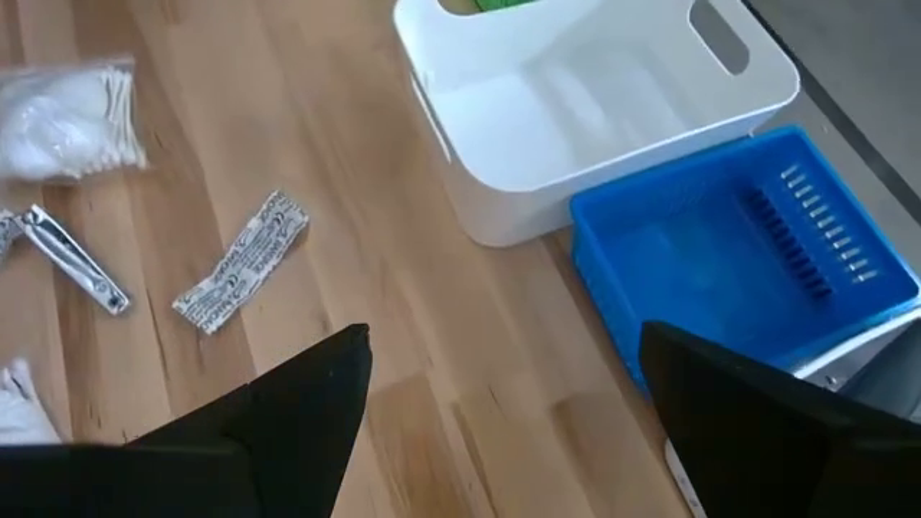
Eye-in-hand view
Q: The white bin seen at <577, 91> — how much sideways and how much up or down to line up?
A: Right by 6.5 centimetres; up by 5.1 centimetres
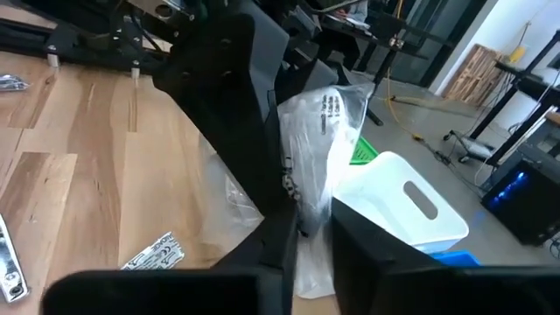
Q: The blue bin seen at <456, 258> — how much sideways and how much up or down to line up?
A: Right by 16.4 centimetres; down by 14.4 centimetres
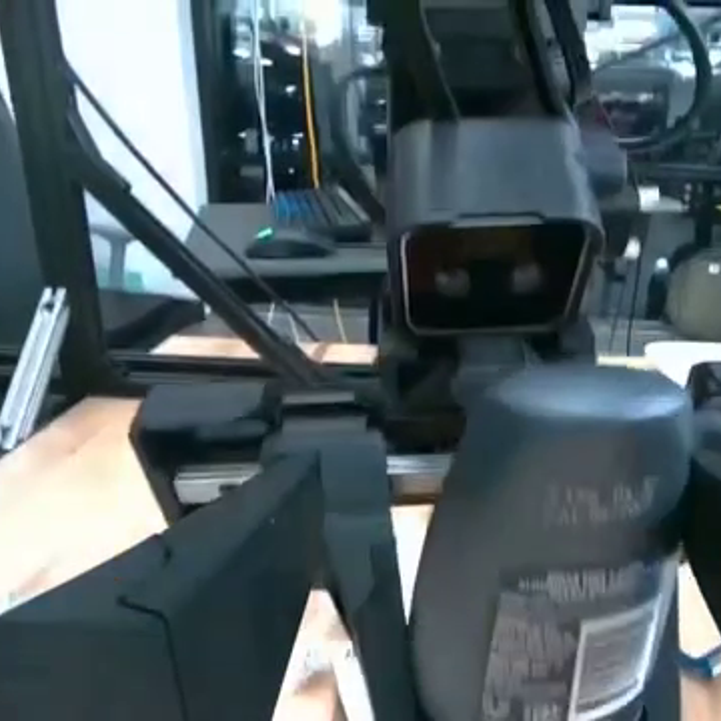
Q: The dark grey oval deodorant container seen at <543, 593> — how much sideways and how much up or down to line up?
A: Right by 0.3 centimetres; down by 0.8 centimetres
